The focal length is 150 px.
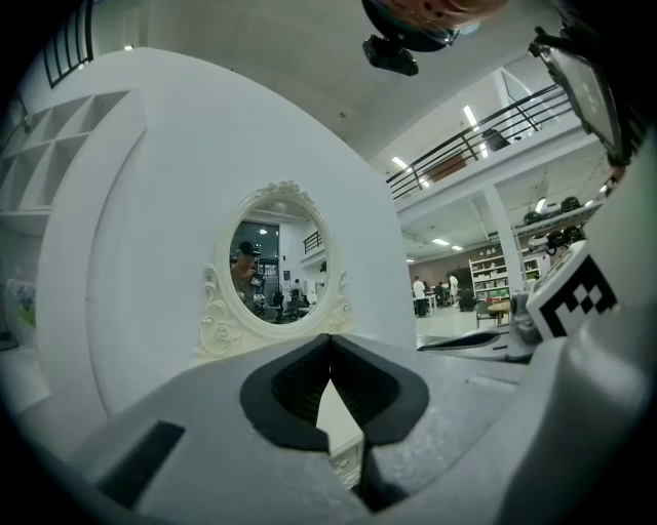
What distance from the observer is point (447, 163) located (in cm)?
279.1

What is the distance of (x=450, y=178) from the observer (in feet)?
8.372

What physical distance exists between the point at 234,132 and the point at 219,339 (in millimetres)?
978

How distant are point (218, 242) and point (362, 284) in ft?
2.419

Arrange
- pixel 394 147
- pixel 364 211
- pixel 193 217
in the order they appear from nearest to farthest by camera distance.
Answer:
1. pixel 193 217
2. pixel 364 211
3. pixel 394 147

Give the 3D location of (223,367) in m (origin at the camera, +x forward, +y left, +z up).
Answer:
(0.059, 0.053, -0.054)

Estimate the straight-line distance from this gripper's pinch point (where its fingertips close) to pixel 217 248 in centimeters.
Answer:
58.2

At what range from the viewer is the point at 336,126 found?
166.21 inches

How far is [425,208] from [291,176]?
3606mm

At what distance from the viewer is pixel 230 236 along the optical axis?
1.754 feet

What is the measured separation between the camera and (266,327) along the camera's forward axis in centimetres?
52.3

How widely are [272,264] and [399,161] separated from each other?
5861 mm

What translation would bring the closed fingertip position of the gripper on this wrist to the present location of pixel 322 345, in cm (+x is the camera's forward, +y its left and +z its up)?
(-1.5, 1.2, -0.3)

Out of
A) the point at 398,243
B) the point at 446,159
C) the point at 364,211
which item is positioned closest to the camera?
the point at 364,211

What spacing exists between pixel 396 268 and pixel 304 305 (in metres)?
0.805

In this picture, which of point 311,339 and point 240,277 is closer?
point 311,339

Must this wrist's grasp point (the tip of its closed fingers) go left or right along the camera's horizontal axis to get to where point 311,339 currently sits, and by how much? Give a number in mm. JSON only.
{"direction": "left", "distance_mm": 20}

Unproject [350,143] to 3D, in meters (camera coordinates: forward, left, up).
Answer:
(4.756, -0.765, 4.226)

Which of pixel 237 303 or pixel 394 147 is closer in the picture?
pixel 237 303

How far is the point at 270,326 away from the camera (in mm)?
535

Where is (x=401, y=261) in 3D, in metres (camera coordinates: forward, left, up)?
(1.232, -0.611, -0.014)

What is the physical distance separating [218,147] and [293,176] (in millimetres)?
413

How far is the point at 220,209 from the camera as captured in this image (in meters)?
0.528

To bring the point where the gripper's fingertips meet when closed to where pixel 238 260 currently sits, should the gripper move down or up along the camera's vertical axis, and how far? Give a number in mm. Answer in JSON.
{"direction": "up", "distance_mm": 51}

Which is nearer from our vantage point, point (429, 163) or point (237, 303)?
point (237, 303)

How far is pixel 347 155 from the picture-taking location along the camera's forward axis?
1.174 metres

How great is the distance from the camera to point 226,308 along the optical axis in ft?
1.536
